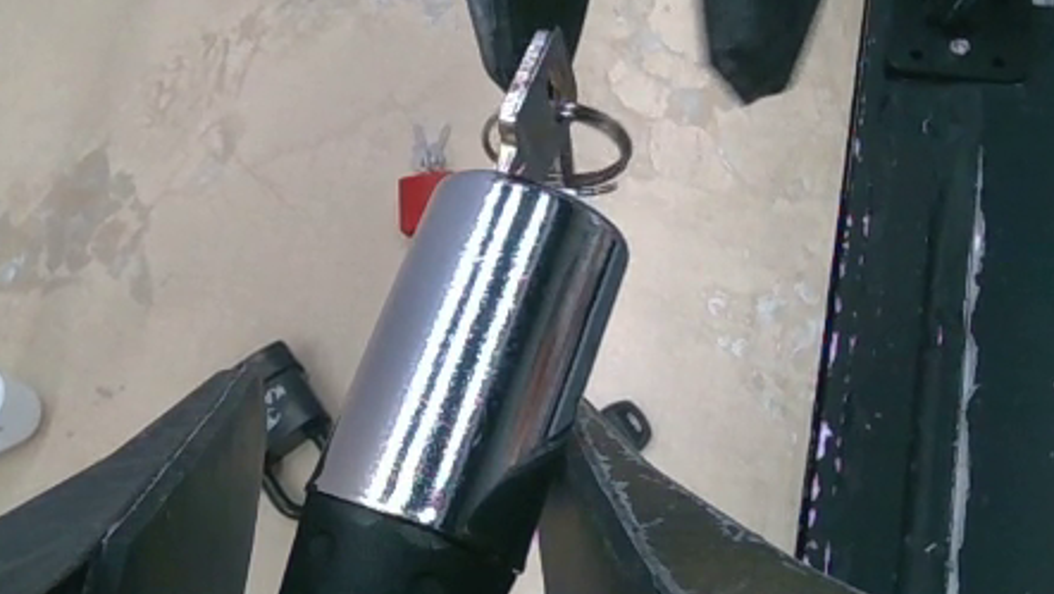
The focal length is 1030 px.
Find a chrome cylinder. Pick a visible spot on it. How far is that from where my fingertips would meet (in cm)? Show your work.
Where the fingertips would meet: at (396, 402), depth ≈ 14.8 cm
Chrome cylinder: at (482, 349), depth ≈ 10.7 cm
Ahead = object depth − fingertip depth = 10.7 − 14.8 = -4.1 cm
Right of the fingertips ≈ 1.1 cm
Down from the fingertips ≈ -1.2 cm
Total distance = √(ahead² + right² + down²) = √((-4.1)² + 1.1² + (-1.2)²) = 4.4 cm
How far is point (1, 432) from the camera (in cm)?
53.9
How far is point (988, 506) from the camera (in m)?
0.455
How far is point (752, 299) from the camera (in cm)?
52.2
